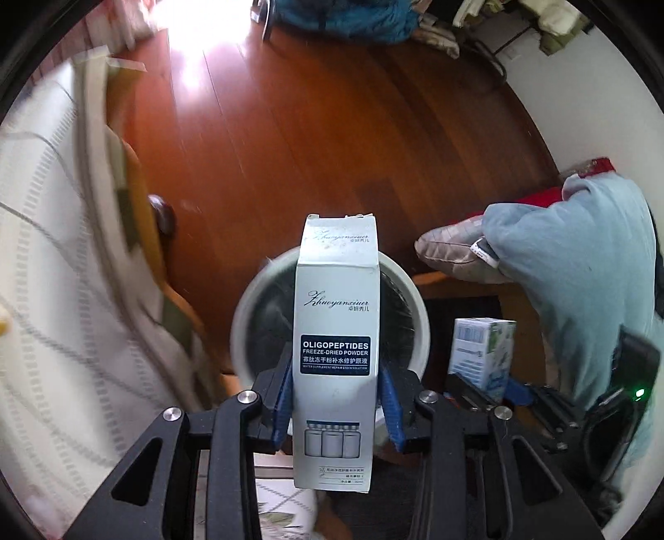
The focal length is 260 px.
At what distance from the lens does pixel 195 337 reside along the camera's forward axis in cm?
32.1

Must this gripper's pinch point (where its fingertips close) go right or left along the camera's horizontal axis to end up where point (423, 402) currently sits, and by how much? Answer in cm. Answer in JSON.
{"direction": "right", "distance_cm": 2.9}

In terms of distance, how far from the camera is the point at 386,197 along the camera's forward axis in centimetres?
63.5

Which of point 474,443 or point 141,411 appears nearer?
point 474,443

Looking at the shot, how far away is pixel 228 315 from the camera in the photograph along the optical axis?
0.497 meters

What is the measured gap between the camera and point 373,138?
640 millimetres

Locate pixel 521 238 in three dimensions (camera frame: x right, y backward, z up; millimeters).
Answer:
(185, -202, 43)

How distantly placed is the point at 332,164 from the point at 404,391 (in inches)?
24.09

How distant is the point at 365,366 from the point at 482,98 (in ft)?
4.787

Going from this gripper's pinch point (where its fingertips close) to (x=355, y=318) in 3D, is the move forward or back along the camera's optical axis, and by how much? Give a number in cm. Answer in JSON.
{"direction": "back", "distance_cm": 3.1}

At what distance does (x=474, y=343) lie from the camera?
0.156 m

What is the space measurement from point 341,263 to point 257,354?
0.721 ft

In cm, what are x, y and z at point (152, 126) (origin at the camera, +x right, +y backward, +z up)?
(-47.8, -44.9, 40.8)

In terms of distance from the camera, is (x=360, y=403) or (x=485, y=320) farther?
(x=485, y=320)

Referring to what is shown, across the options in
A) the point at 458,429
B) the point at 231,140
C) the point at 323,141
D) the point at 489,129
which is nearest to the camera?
the point at 458,429

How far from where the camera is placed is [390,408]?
0.261ft

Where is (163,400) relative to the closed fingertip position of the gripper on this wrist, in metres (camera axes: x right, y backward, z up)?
(-0.133, -0.019, -0.057)

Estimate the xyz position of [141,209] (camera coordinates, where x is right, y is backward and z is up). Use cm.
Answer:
(-24.4, -24.5, 9.2)

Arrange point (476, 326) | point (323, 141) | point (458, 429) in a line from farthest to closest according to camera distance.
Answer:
point (323, 141), point (476, 326), point (458, 429)

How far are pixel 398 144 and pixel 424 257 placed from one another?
1.464 ft

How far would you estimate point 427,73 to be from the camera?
30.34 inches

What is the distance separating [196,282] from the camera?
479 mm

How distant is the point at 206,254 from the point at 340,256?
0.474 m

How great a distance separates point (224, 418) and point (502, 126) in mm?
1481

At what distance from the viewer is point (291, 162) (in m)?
0.562

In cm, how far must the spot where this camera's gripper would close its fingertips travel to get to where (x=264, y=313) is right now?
16.9
